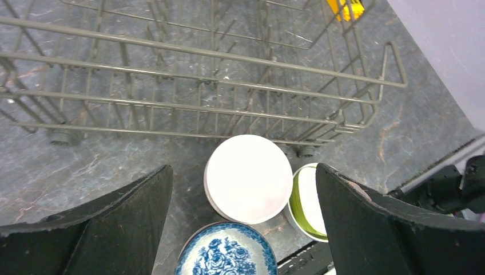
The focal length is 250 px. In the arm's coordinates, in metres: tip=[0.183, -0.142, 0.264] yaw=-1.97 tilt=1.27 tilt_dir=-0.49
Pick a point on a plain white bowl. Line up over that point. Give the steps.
Plain white bowl: pixel (248, 177)
Where the gripper would land: (207, 203)
Gap right in the image ≈ 0.048 m
Gap up in the image ≈ 0.032 m
Image right, in the arm's axes = (cos(yaw), sin(yaw)) = (cos(-1.97), sin(-1.97)) = (-0.389, -0.921)
Image up, in the arm's axes = (-sin(yaw), cos(yaw)) = (0.921, -0.389)
Move = gap right · image right + gap up · image up = 0.048 · (-0.389, -0.921) + 0.032 · (0.921, -0.389) = (0.011, -0.057) m
New position = tip + move = (0.183, -0.142) + (0.011, -0.057) = (0.194, -0.199) m
Length of the move = √(0.011² + (-0.057)²) = 0.058 m
Lined up before the move (within 0.02 m)? 0.058 ≥ 0.02, so no
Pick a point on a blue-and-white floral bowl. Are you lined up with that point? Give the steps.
Blue-and-white floral bowl: pixel (227, 250)
Where the gripper would land: (207, 203)
Gap right in the image ≈ 0.033 m
Gap up in the image ≈ -0.055 m
Image right, in the arm's axes = (cos(yaw), sin(yaw)) = (cos(-1.97), sin(-1.97)) = (-0.389, -0.921)
Image up, in the arm's axes = (-sin(yaw), cos(yaw)) = (0.921, -0.389)
Move = gap right · image right + gap up · image up = 0.033 · (-0.389, -0.921) + (-0.055) · (0.921, -0.389) = (-0.063, -0.009) m
New position = tip + move = (0.183, -0.142) + (-0.063, -0.009) = (0.120, -0.151) m
Length of the move = √((-0.063)² + (-0.009)²) = 0.064 m
Lined up (within 0.02 m)? 0.064 ≥ 0.02, so no
